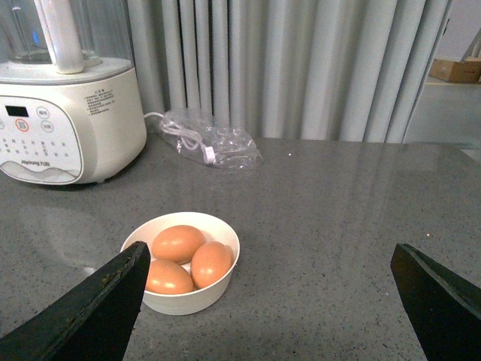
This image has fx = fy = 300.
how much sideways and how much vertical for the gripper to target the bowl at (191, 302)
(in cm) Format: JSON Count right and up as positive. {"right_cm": -5.3, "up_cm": -15.5}
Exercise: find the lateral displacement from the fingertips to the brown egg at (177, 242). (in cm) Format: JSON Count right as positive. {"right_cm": -7.6}
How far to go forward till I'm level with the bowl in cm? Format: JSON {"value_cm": 10.1}
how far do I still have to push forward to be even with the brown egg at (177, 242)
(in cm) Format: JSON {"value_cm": 16.8}
